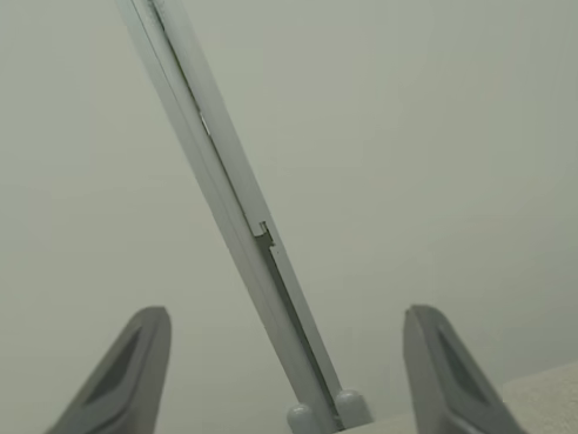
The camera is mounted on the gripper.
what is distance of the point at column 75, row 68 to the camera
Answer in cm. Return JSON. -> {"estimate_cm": 71.2}
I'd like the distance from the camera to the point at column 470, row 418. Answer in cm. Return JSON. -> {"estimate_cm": 8.0}
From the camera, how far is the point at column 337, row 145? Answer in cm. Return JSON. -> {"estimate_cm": 70.1}
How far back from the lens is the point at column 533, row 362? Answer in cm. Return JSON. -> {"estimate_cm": 73.4}
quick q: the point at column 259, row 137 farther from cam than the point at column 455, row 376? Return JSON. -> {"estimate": true}
